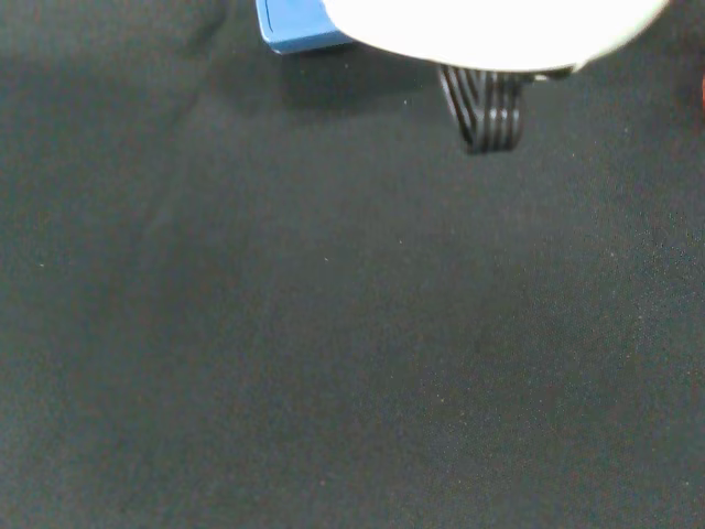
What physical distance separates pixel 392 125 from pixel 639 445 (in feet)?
0.461

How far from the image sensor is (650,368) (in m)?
0.218

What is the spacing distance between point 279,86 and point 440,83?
6.4 centimetres

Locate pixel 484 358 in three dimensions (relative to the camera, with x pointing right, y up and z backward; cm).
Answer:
(4.3, -3.1, -22.6)

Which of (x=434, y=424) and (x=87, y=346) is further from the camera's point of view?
(x=87, y=346)

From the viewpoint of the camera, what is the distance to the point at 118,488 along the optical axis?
0.755 feet

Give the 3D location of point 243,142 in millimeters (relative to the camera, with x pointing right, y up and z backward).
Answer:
(-44, 48, -265)

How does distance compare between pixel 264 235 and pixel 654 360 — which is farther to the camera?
pixel 264 235

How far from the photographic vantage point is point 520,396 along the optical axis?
221 mm

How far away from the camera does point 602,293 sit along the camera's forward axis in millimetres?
227

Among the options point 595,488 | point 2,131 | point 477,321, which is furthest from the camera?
point 2,131

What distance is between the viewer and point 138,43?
0.935ft

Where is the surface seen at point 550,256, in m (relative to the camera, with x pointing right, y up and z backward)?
(0.067, 0.003, -0.234)

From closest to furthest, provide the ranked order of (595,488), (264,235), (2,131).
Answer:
(595,488) → (264,235) → (2,131)

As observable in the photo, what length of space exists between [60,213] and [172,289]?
0.058 m

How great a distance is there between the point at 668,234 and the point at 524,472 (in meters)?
0.094

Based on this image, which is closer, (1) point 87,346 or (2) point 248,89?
(1) point 87,346

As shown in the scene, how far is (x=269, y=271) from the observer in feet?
0.810

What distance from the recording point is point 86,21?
29.2cm

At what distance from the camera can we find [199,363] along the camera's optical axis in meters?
0.240

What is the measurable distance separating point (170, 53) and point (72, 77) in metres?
0.043

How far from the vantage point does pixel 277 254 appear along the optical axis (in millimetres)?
249

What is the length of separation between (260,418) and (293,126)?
112mm
